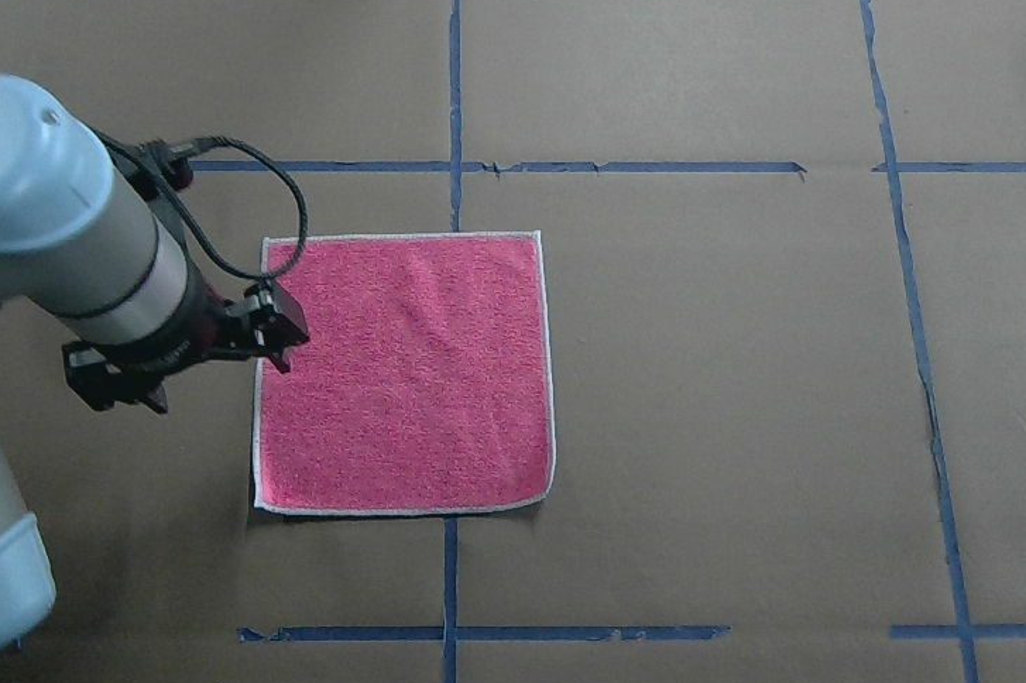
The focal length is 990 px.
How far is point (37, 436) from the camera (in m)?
0.81
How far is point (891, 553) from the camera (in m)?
0.78
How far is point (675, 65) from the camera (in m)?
0.94
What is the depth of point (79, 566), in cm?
76.8
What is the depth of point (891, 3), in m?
0.97
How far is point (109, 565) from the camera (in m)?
0.77
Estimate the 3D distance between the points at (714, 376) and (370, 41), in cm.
44.7
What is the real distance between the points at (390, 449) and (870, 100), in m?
0.55
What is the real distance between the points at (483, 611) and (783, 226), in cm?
42.5
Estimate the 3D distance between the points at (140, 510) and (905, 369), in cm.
64.2
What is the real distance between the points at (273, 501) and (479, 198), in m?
0.32
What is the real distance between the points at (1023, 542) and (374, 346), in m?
0.55
